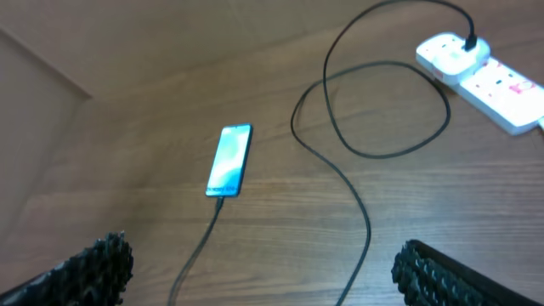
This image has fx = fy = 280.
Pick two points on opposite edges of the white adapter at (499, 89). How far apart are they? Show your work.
Actual size ≈ 20.3 cm
Edge pixels: (432, 38), (539, 119)
Apparent size = √((539 - 432)² + (119 - 38)²) = 134 px
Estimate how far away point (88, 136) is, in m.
0.87
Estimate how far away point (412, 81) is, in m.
0.47
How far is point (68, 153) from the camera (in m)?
0.88
